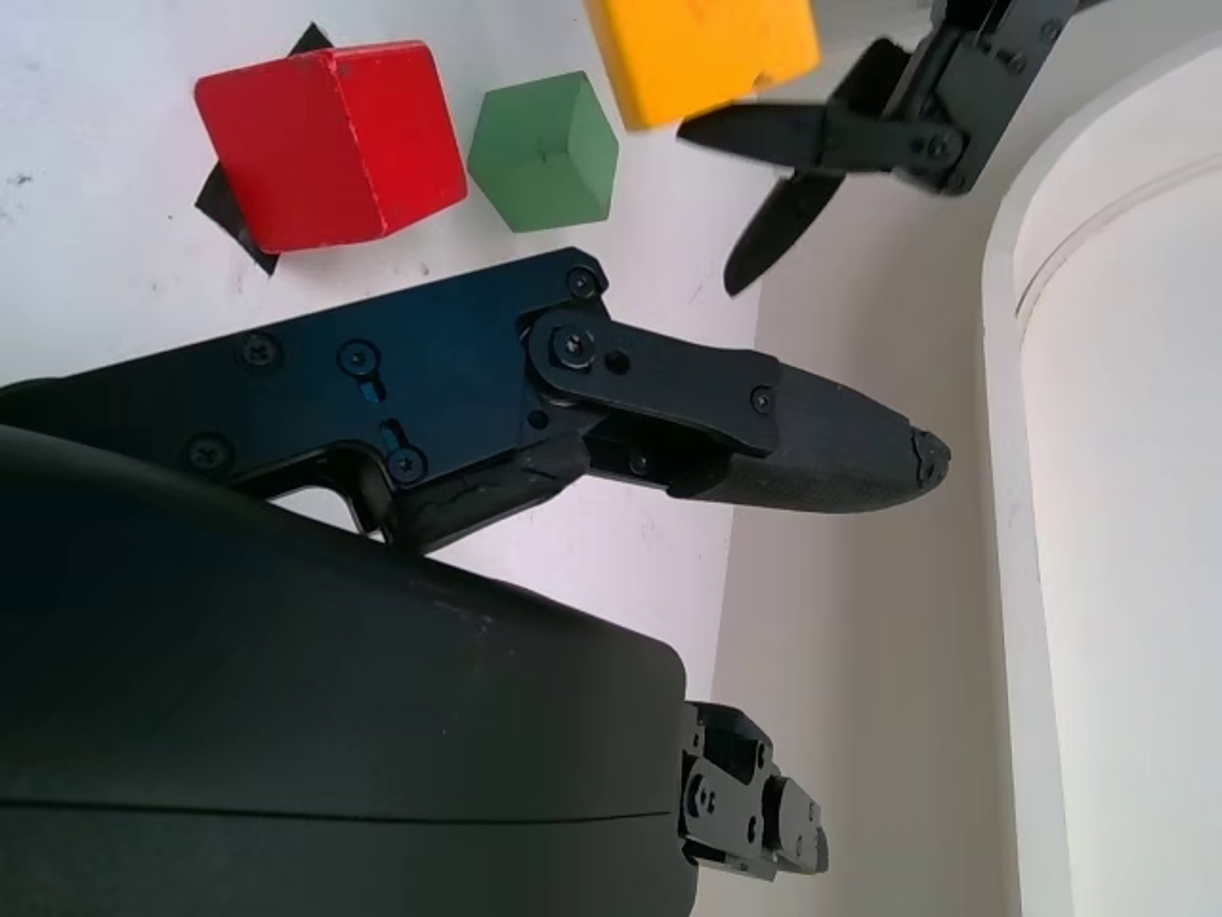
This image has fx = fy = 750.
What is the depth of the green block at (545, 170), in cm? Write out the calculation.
Physical size ≈ 6.3 cm
Opposite edges: (530, 82), (555, 227)
Size in the image = √((555 − 530)² + (227 − 82)²) = 147 px
Depth = focal length × physical size / size in the image = 750 × 6.3 / 147 = 32.1 cm
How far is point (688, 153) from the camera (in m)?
0.62
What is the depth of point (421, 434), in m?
0.08
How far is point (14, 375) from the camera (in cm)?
16.5
